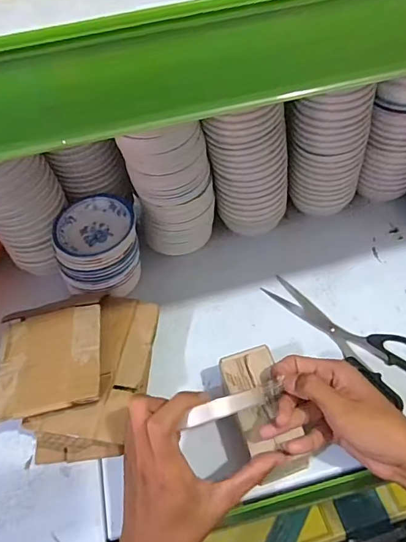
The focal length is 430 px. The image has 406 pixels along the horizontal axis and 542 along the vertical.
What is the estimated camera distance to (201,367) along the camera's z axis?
46.3cm

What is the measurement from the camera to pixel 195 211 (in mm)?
506

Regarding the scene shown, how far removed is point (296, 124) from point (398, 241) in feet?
0.669

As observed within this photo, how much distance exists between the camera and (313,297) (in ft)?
1.661

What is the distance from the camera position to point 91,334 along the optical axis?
15.46 inches

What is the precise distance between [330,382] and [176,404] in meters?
0.144

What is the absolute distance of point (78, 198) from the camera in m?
0.508

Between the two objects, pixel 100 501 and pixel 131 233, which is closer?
pixel 100 501

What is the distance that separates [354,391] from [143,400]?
171 millimetres

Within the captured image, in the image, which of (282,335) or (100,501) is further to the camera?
(282,335)

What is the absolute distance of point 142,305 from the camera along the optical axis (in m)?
0.459

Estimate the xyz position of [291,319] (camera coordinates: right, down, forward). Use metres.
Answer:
(0.101, 0.055, 0.489)

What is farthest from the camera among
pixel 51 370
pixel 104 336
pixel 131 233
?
pixel 131 233

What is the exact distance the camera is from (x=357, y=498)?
49.7cm

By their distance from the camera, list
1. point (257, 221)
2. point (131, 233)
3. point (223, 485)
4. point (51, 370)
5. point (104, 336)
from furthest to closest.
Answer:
point (257, 221)
point (131, 233)
point (104, 336)
point (51, 370)
point (223, 485)

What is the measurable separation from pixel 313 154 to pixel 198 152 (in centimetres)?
14.1

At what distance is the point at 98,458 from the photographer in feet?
1.350

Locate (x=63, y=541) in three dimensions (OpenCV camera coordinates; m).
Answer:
(-0.118, 0.230, 0.372)

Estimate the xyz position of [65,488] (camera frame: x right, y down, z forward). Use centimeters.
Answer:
(-12.6, 19.9, 39.9)

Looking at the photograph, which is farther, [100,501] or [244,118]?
[244,118]

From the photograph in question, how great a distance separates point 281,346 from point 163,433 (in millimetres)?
220

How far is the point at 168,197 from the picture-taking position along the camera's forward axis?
0.472 meters

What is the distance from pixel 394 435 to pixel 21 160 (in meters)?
0.417
